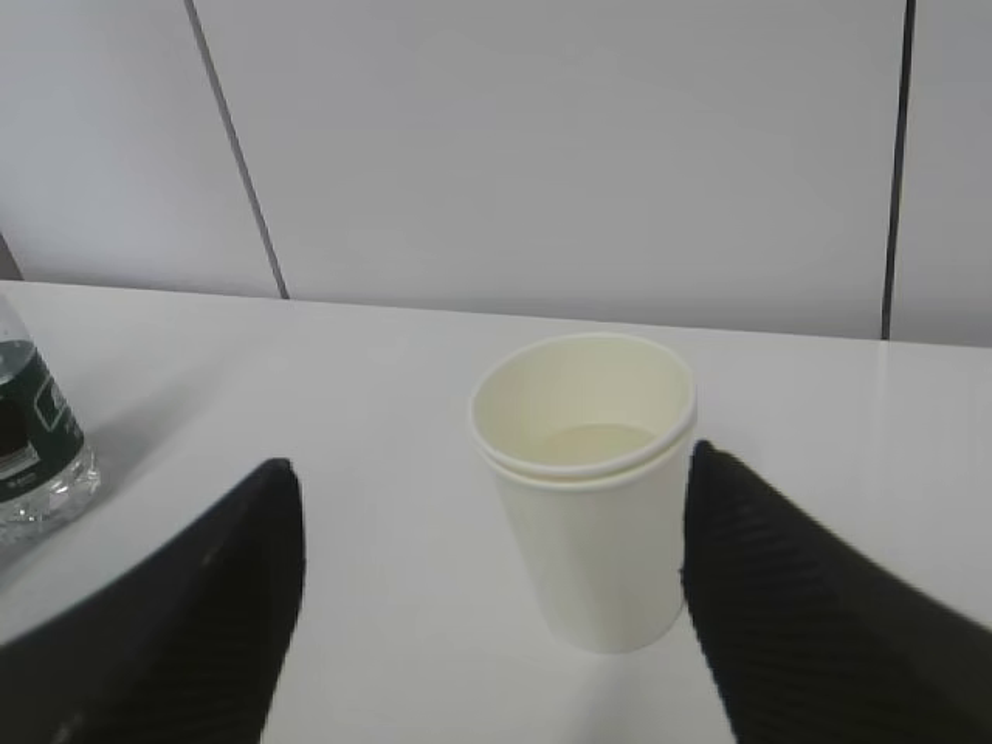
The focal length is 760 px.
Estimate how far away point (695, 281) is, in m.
0.443
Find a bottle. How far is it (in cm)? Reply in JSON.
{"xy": [50, 473], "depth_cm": 36.8}
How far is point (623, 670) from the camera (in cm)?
25.7
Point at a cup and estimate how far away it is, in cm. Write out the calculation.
Location: (583, 419)
Edges: (582, 335), (582, 647)
Apparent size = 647 − 335 = 312 px
Physical size ≈ 10.7 cm
Depth = focal length × physical size ÷ apparent size = 760 × 10.7 ÷ 312 = 26.1 cm
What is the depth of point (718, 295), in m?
0.442
